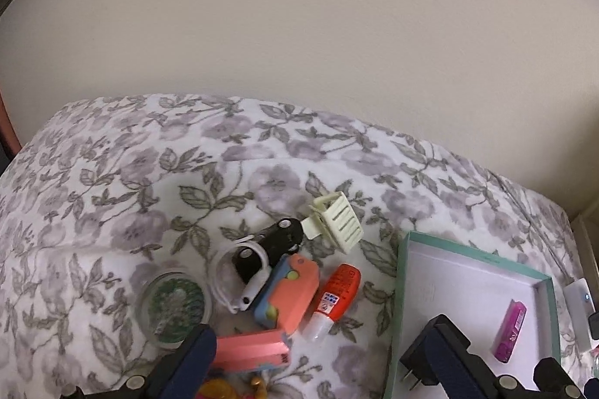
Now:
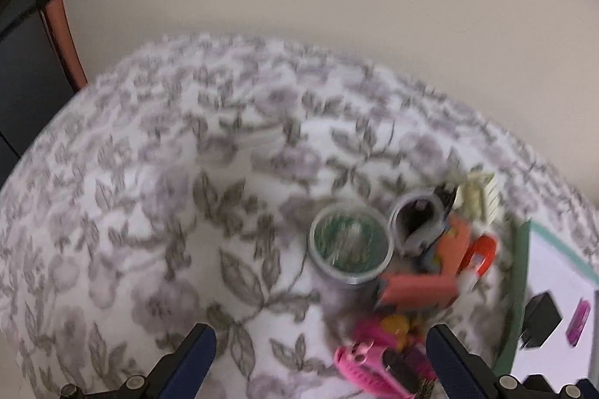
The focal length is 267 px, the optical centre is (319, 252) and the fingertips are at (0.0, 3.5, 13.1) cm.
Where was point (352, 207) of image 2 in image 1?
[177, 271]
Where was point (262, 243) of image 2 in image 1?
[118, 315]
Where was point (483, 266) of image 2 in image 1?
[338, 306]
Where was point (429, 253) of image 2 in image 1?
[262, 306]
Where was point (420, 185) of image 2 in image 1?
[267, 225]
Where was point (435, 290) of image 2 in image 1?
[255, 349]
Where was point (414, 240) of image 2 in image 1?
[241, 293]
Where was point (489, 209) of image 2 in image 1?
[341, 236]
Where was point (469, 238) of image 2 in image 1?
[321, 275]
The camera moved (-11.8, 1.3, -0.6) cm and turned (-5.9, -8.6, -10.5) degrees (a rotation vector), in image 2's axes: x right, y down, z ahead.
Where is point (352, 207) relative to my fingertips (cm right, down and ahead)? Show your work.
Match in image 1: (177, 271)
Lens distortion: too large to triangulate
Estimated depth ~ 22.1 cm
Right of the camera = (x - centre x) * depth / focal length = (352 - 319) * 22.1 / 267 = 2.7 cm
Down from the camera = (y - centre y) * depth / focal length = (207 - 252) * 22.1 / 267 = -3.7 cm
From the fingertips = (right, down, depth) - fingertips = (2.7, -3.7, 22.1) - (0.0, 3.5, 13.1) = (2.7, -7.2, 9.0) cm
Would closing now pinch that exact spot? no
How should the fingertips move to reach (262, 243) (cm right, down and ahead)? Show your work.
Match in image 1: (118, 315)
Lens distortion: too large to triangulate
Estimated depth ~ 23.6 cm
Right of the camera = (x - centre x) * depth / focal length = (262 - 319) * 23.6 / 267 = -5.0 cm
Down from the camera = (y - centre y) * depth / focal length = (243 - 252) * 23.6 / 267 = -0.8 cm
From the fingertips = (right, down, depth) - fingertips = (-5.0, -0.8, 23.6) - (0.0, 3.5, 13.1) = (-5.0, -4.3, 10.5) cm
Would closing now pinch that exact spot? no
